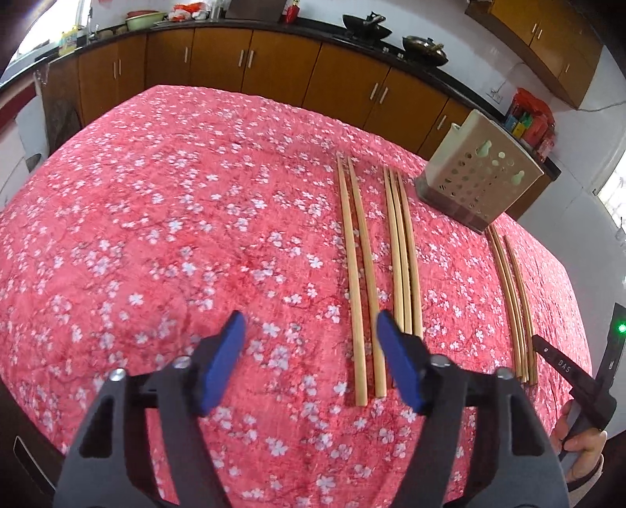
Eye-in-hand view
the red tablecloth located at [164, 218] to the beige holder located at [479, 183] straight line = 338 millimeters.
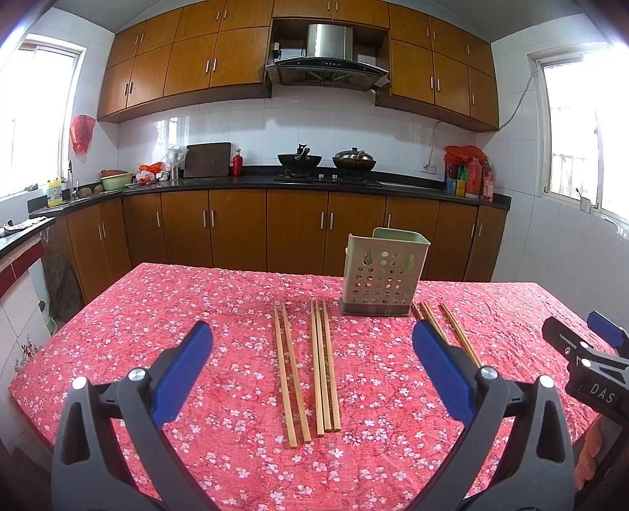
the perforated green holder located at [383, 273] to pixel [122, 155] straight line = 2627 millimeters.
